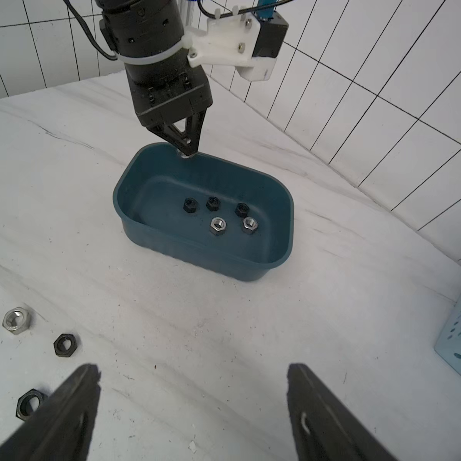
The distance separating the small silver nut at [17, 319] from the fingertips is 28.9 centimeters.
Horizontally, the dark teal storage box at [163, 178] is offset from the gripper to the left.
From the hand's current position, the black nut at [63, 351] is to the left.
In the gripper's forward direction, the gap from the tips to the black nut at [63, 351] measures 13.2 centimeters.
For the fingertips to be even with the dark teal storage box at [163, 178], the arm must advance 38.2 centimeters.
